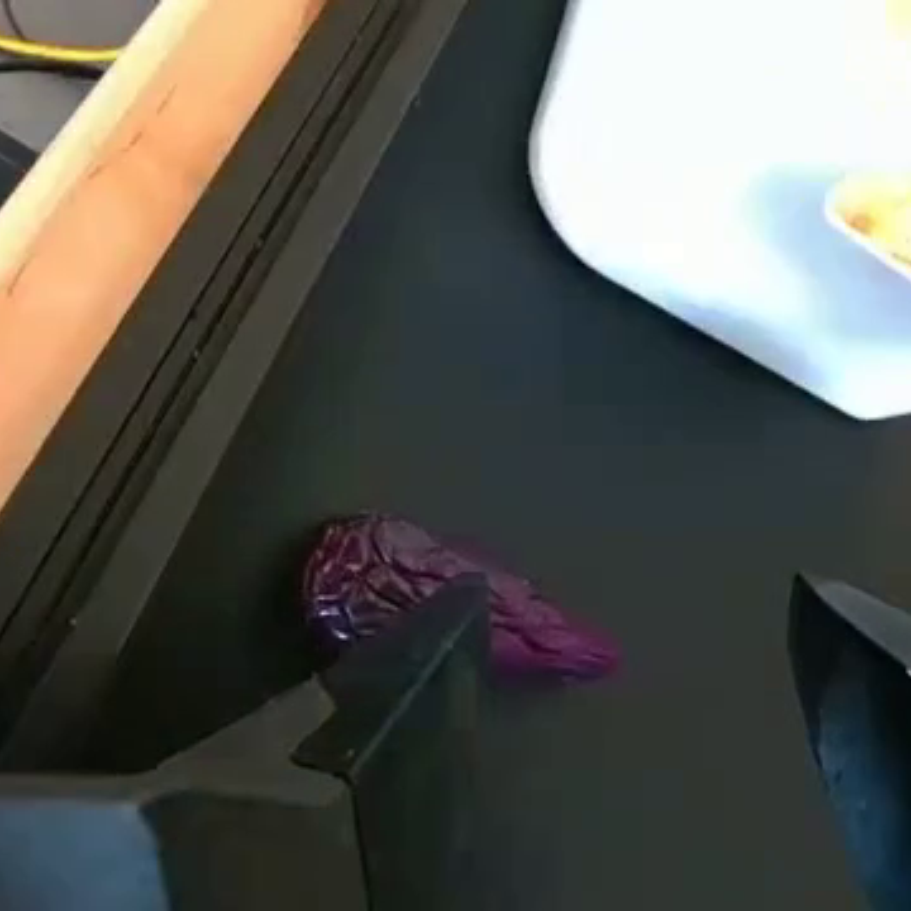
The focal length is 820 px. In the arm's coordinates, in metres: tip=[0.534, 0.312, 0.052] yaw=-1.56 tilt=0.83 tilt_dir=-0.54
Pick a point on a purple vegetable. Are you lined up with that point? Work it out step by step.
Purple vegetable: at (393, 568)
Spot straight below the gripper: (518, 639)
Gap right in the picture: about -0.023 m
Gap up in the picture: about 0.009 m
Picture right, in the arm's axes = (cos(yaw), sin(yaw)) = (cos(-1.56), sin(-1.56)) = (0.011, -1.000)
Picture up, in the arm's axes = (-sin(yaw), cos(yaw)) = (1.000, 0.011)
Move = gap right * picture right + gap up * picture up = -0.023 * (0.011, -1.000) + 0.009 * (1.000, 0.011) = (0.009, 0.023) m
New position = tip + move = (0.534, 0.312) + (0.009, 0.023) = (0.543, 0.335) m
Length of the move = sqrt(0.009^2 + 0.023^2) = 0.025 m
Lined up (within 0.02 m)? 0.025 >= 0.02, so no
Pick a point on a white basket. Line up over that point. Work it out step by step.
White basket: at (765, 254)
Spot straight below the gripper: (518, 639)
Gap right in the picture: about 0.043 m
Gap up in the picture: about 0.077 m
Picture right, in the arm's axes = (cos(yaw), sin(yaw)) = (cos(-1.56), sin(-1.56)) = (0.011, -1.000)
Picture up, in the arm's axes = (-sin(yaw), cos(yaw)) = (1.000, 0.011)
Move = gap right * picture right + gap up * picture up = 0.043 * (0.011, -1.000) + 0.077 * (1.000, 0.011) = (0.077, -0.042) m
New position = tip + move = (0.534, 0.312) + (0.077, -0.042) = (0.611, 0.270) m
Length of the move = sqrt(0.077^2 + (-0.042)^2) = 0.088 m
Lined up before the move (within 0.02 m)? 0.088 >= 0.02, so no
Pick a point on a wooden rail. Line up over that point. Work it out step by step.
Wooden rail: at (6, 330)
Spot straight below the gripper: (518, 639)
Gap right in the picture: about -0.080 m
Gap up in the picture: about 0.034 m
Picture right, in the arm's axes = (cos(yaw), sin(yaw)) = (cos(-1.56), sin(-1.56)) = (0.011, -1.000)
Picture up, in the arm's axes = (-sin(yaw), cos(yaw)) = (1.000, 0.011)
Move = gap right * picture right + gap up * picture up = -0.080 * (0.011, -1.000) + 0.034 * (1.000, 0.011) = (0.033, 0.080) m
New position = tip + move = (0.534, 0.312) + (0.033, 0.080) = (0.567, 0.392) m
Length of the move = sqrt(0.033^2 + 0.080^2) = 0.087 m
Lined up before the move (within 0.02 m)? 0.087 >= 0.02, so no
